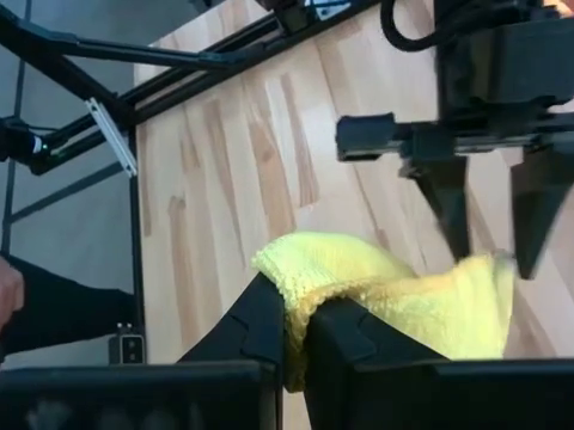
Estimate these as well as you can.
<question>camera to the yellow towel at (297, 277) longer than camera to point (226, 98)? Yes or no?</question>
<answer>no</answer>
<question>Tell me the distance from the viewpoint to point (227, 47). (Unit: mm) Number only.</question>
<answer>676</answer>
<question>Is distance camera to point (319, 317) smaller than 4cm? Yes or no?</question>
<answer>no</answer>
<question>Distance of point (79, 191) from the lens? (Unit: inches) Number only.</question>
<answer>78.2</answer>
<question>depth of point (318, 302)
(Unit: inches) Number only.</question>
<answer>3.2</answer>
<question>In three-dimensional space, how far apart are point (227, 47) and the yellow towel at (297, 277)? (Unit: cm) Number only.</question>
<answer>67.0</answer>
